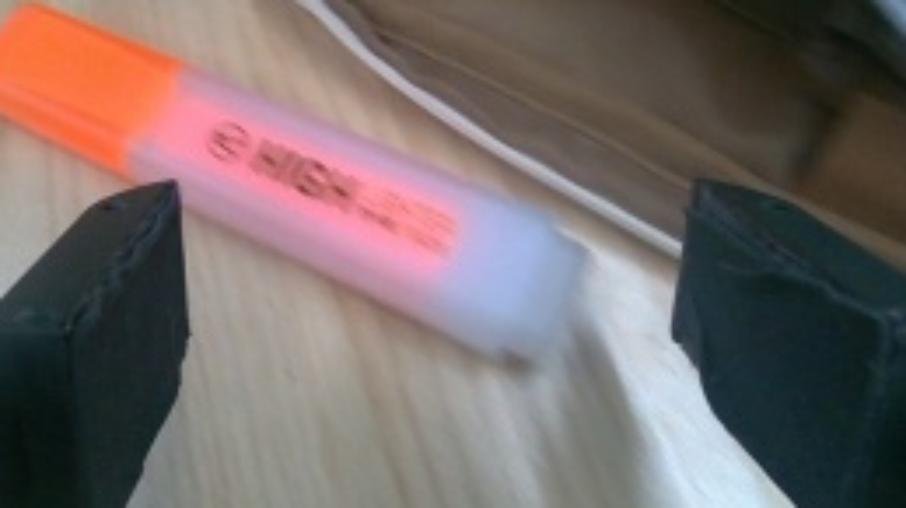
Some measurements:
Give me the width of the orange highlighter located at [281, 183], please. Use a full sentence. The true width of the orange highlighter located at [281, 183] is 22 millimetres.
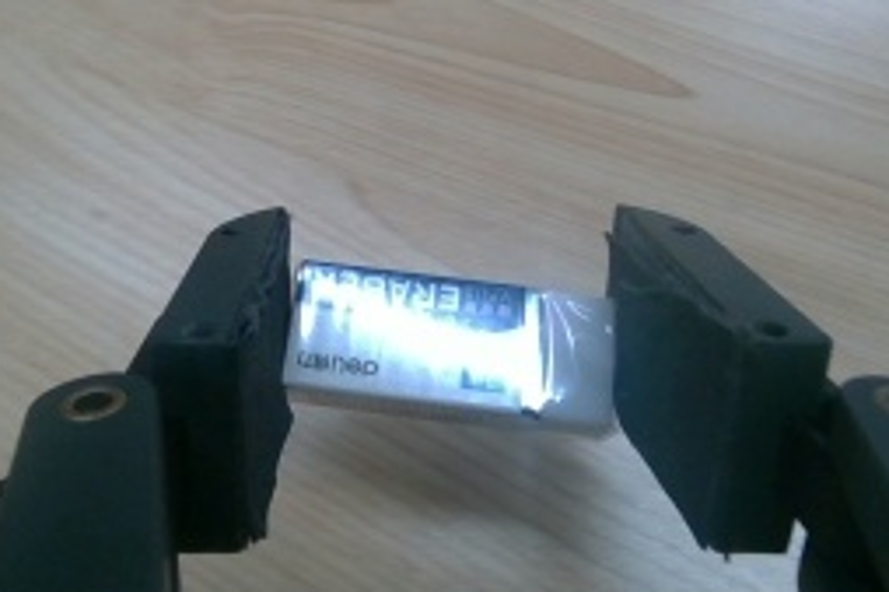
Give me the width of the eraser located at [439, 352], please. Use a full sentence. The true width of the eraser located at [439, 352] is 16 millimetres.
